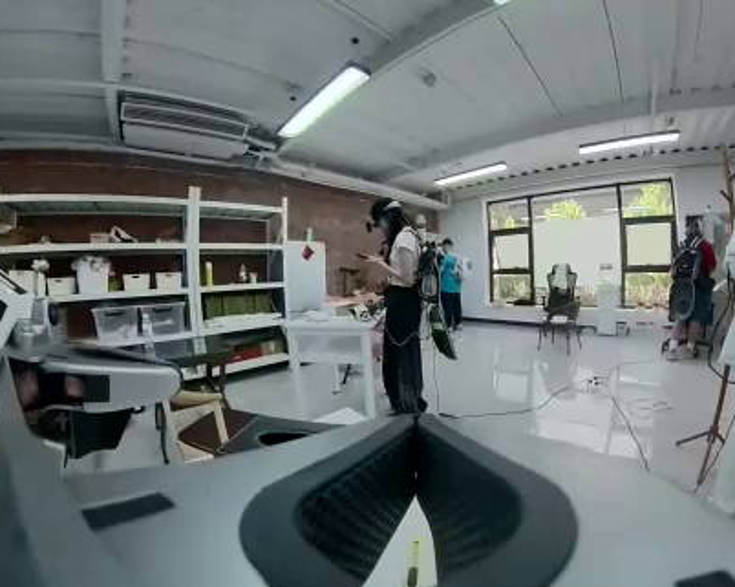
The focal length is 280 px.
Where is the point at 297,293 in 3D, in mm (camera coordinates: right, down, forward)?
(-833, 1, 3307)

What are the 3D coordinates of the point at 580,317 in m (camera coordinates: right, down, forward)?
(3.483, 0.422, 3.726)

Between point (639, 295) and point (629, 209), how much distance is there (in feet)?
4.719

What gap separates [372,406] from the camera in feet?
5.679

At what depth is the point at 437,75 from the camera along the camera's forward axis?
205.8 cm

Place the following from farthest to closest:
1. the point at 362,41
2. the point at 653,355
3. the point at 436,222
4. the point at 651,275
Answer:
the point at 436,222
the point at 651,275
the point at 653,355
the point at 362,41

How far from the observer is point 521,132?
8.697 feet

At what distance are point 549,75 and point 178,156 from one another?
3995 mm

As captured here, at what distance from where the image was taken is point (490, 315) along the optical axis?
491.6 centimetres

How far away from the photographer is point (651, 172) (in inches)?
105.51

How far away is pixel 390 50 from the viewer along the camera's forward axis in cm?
169.1

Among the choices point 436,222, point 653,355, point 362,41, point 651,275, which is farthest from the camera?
point 436,222

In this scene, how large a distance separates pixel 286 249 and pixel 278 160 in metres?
1.222

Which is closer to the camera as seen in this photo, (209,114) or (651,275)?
(209,114)

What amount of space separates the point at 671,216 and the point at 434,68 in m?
4.236

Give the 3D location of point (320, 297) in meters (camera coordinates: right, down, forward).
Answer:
(-0.580, 0.045, 3.484)

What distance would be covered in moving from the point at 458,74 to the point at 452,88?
236 mm

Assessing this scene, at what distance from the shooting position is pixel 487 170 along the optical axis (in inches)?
131.29

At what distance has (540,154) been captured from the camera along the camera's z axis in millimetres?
3330

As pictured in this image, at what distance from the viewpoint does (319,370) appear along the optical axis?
3.183 m

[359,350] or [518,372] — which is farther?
[518,372]

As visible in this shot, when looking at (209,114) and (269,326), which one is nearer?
(209,114)

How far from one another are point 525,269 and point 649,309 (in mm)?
2216
